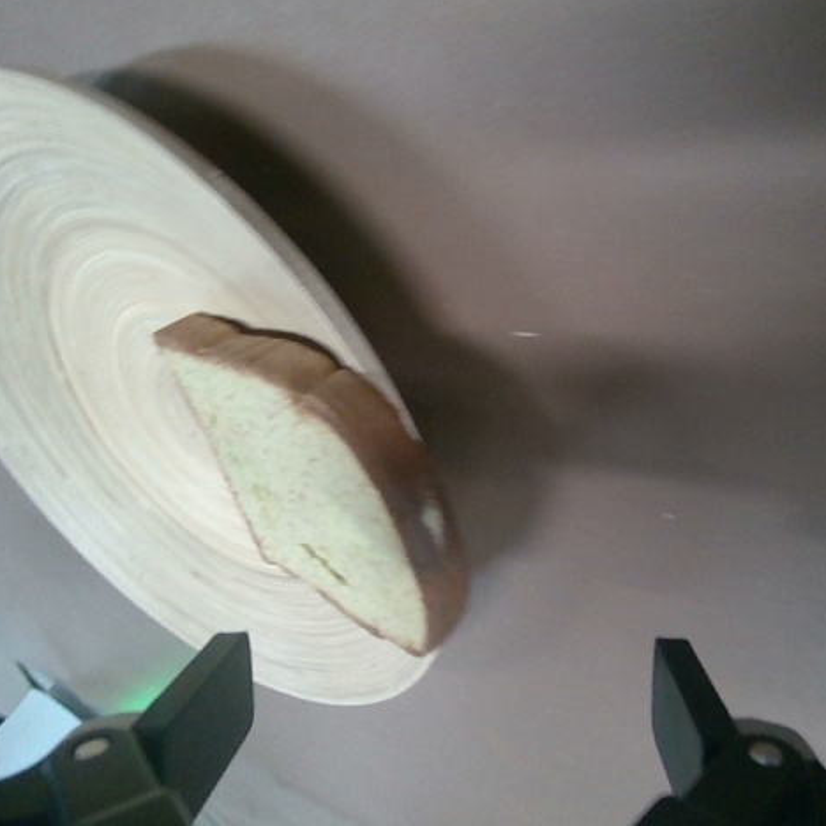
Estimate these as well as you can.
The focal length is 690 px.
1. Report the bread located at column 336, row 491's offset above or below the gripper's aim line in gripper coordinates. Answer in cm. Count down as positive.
-2.6
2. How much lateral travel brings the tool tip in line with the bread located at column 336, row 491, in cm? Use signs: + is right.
-4.2
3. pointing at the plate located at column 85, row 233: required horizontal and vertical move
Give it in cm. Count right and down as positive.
[-15.9, -11.6]
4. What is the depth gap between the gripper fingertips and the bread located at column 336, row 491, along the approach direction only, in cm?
5.8
